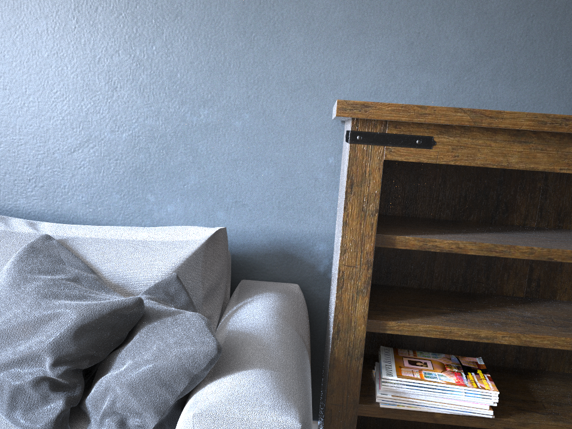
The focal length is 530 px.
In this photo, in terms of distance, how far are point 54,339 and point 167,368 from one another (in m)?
0.26

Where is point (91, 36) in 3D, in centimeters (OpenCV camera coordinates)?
(-63, -57, 172)

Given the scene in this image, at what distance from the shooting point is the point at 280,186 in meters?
1.75

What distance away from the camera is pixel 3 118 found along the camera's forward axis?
178cm

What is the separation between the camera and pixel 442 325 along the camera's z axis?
1.40 meters

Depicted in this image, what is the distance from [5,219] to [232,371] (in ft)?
3.13

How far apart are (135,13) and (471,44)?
1.06 metres

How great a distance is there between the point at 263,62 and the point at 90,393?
3.58 ft

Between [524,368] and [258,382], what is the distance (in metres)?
1.11

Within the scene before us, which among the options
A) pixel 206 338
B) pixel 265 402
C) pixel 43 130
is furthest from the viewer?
pixel 43 130

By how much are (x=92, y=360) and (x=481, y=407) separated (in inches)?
39.1

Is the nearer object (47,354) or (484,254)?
(47,354)

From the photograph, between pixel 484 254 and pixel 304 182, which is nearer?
pixel 484 254

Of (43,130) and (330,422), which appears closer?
(330,422)

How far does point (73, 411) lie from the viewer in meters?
1.22

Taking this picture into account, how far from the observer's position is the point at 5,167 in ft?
5.93

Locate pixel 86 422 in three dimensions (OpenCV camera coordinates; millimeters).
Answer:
(-447, 465, 1179)

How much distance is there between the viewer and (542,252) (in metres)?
1.34

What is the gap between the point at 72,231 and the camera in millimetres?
1553

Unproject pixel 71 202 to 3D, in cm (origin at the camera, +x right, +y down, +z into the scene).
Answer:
(-73, -4, 181)

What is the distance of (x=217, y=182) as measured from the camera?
5.79 feet

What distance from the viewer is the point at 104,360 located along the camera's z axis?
121 centimetres

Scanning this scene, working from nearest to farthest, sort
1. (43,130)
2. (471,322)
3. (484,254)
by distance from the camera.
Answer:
(484,254)
(471,322)
(43,130)
